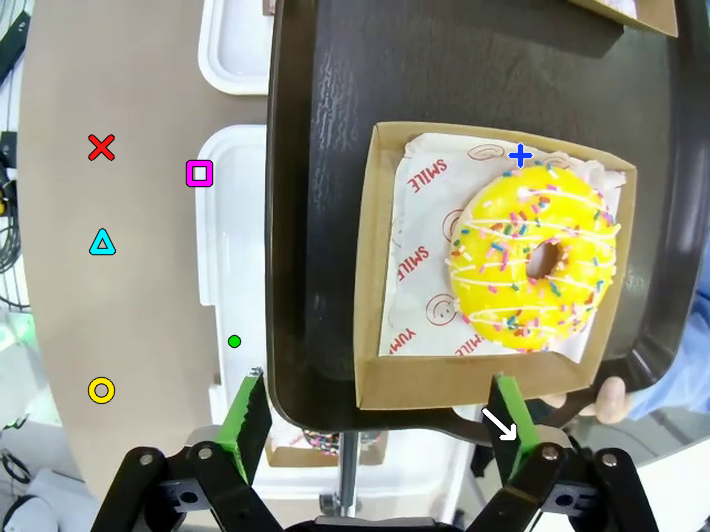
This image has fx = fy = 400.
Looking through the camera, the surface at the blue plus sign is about 18 cm away.
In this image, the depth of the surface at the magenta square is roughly 35 cm.
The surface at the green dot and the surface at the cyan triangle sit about 19 cm from each other.
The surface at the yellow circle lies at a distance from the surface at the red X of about 30 cm.
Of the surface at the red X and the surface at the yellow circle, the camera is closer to the surface at the red X.
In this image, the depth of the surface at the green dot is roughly 43 cm.
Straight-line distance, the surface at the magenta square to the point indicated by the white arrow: 35 cm.
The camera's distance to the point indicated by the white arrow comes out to 10 cm.
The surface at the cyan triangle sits 39 cm from the camera.
